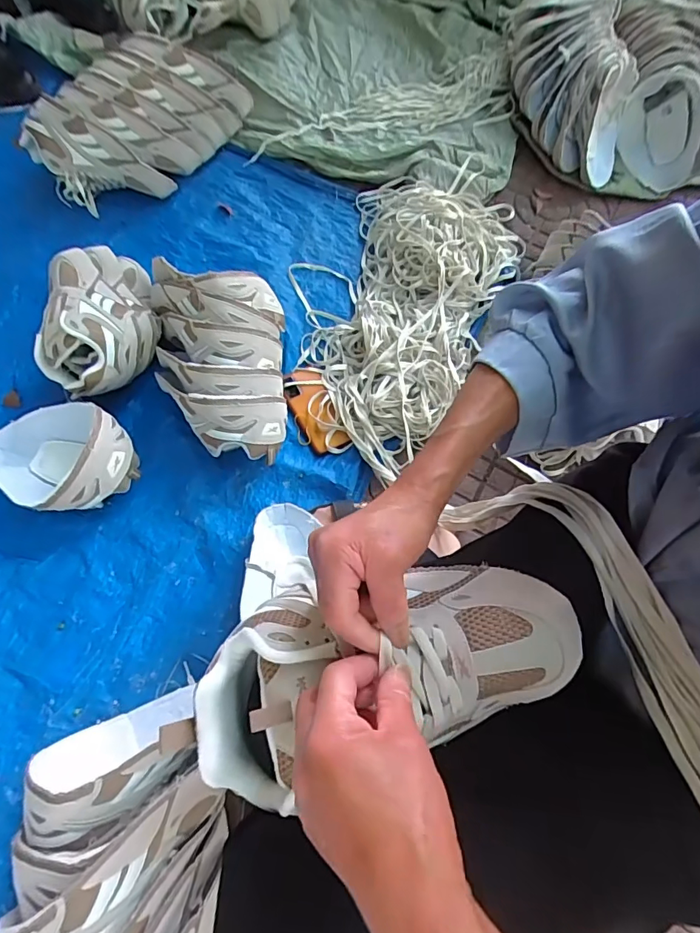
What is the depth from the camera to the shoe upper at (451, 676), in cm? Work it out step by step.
Opposite edges: (199, 770), (570, 603)
Physical size parallel to the image plane ≈ 26.1 cm
Apparent size = √((570 - 199)² + (770 - 603)²) = 407 px
Focal length ≈ 470 px
Depth = focal length · physical size / apparent size = 470 · 26.1 / 407 = 30.1 cm
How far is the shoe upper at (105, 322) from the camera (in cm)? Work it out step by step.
Opposite edges: (95, 245), (94, 396)
Physical size parallel to the image plane ≈ 24.3 cm
Apparent size = √((95 - 94)² + (396 - 245)²) = 151 px
Depth = focal length · physical size / apparent size = 470 · 24.3 / 151 = 75.6 cm
